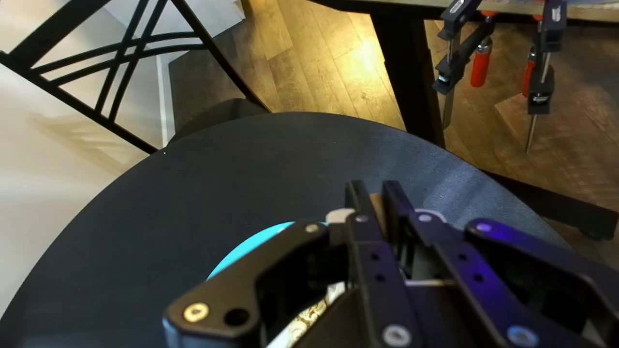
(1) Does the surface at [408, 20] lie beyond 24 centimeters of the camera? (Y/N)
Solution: Y
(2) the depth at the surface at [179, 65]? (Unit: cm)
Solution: approx. 221 centimeters
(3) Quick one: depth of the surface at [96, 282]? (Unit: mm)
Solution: approx. 658 millimeters
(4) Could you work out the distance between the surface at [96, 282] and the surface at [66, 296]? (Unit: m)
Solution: approx. 0.08 meters
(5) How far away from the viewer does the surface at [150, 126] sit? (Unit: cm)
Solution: approx. 175 centimeters
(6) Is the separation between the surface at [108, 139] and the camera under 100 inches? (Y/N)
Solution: Y
